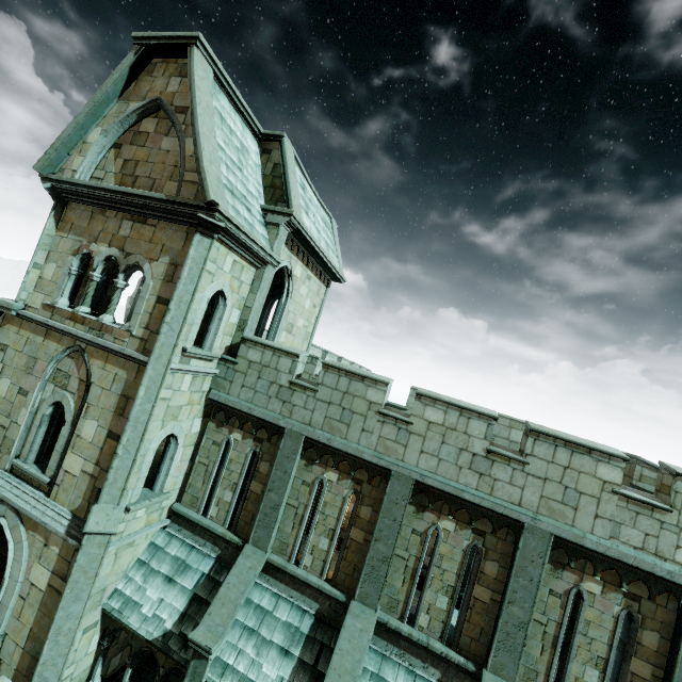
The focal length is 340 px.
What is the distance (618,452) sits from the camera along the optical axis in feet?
25.6

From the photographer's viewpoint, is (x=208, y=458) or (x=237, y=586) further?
(x=208, y=458)

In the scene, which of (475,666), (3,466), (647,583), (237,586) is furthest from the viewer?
(3,466)

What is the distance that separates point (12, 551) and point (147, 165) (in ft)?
35.4

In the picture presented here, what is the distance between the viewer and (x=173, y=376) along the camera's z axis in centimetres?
926

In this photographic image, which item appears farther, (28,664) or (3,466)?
(3,466)

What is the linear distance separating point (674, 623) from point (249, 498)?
10.2m

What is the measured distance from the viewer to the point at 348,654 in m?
7.86

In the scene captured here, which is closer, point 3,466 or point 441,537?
point 441,537

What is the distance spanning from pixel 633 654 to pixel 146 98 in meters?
18.3

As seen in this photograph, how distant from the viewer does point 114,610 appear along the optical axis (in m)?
9.01

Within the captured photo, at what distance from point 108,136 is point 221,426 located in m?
9.35

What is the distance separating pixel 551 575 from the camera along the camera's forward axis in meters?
7.82

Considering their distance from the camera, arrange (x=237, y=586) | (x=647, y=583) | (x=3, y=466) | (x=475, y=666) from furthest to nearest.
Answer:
(x=3, y=466)
(x=237, y=586)
(x=475, y=666)
(x=647, y=583)

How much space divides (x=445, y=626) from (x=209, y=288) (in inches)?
413

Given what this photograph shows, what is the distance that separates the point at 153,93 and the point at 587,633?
1755cm

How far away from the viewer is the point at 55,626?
25.6 ft

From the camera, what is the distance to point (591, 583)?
7609 millimetres

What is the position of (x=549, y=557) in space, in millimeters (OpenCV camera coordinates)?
(4823, 5020, 7895)

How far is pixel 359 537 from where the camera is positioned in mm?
9070

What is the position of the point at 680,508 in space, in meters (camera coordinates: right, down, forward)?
(7.22, 3.57, 7.26)

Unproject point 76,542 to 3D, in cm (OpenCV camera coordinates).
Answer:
(-623, 475, 802)

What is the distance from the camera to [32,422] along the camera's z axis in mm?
9625
